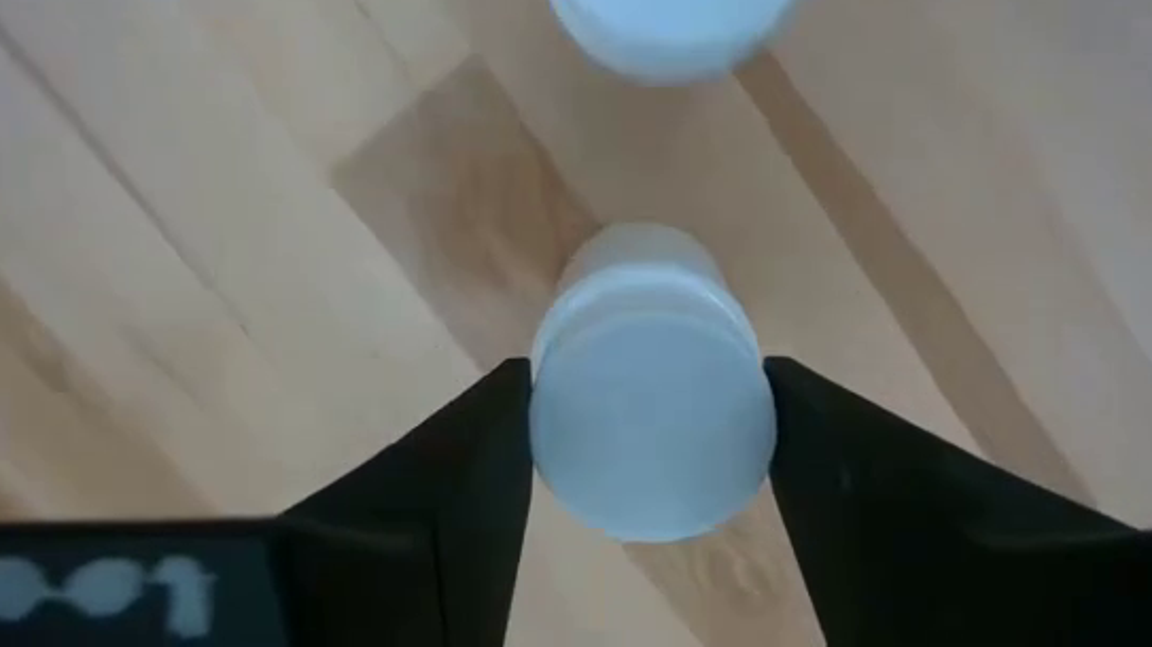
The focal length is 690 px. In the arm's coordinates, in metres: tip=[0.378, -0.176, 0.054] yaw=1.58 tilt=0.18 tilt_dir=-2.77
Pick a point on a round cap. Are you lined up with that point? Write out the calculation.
Round cap: at (650, 412)
Where the gripper would land: (656, 392)
Gap right in the image ≈ -0.001 m
Gap up in the image ≈ 0.002 m
Image right, in the arm's axes = (cos(yaw), sin(yaw)) = (cos(1.58), sin(1.58)) = (-0.009, 1.000)
Image up, in the arm's axes = (-sin(yaw), cos(yaw)) = (-1.000, -0.009)
Move = gap right · image right + gap up · image up = -0.001 · (-0.009, 1.000) + 0.002 · (-1.000, -0.009) = (-0.002, -0.001) m
Goal = tip + move = (0.378, -0.176) + (-0.002, -0.001) = (0.376, -0.177) m
Length of the move = √((-0.002)² + (-0.001)²) = 0.002 m
Lined up (within 0.02 m)? 0.002 < 0.02, so yes
